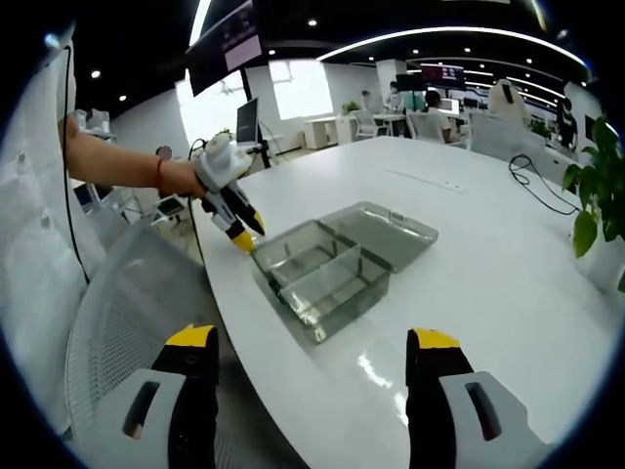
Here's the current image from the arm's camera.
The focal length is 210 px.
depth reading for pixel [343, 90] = 4.79 meters
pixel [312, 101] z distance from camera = 4.59 meters
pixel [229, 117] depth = 3.84 meters
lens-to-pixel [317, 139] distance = 4.50 meters
